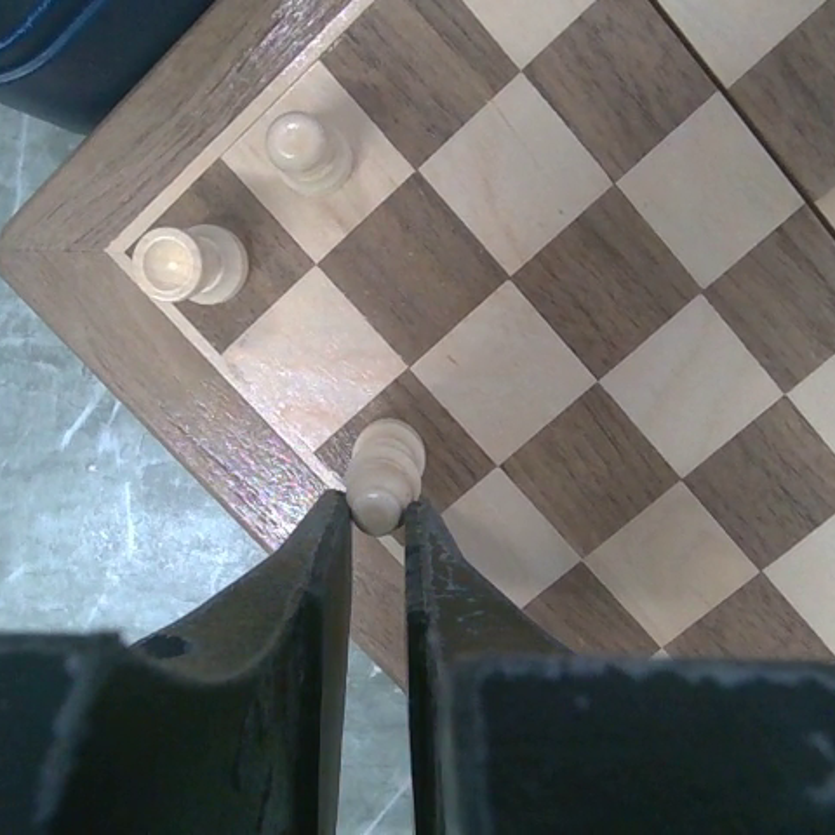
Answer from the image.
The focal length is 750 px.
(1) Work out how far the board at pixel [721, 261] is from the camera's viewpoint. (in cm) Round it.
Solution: About 16 cm.
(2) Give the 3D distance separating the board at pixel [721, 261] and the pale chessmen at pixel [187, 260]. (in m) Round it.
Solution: I'd say 0.11 m.
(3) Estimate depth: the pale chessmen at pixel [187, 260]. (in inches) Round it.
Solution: Approximately 5 in.
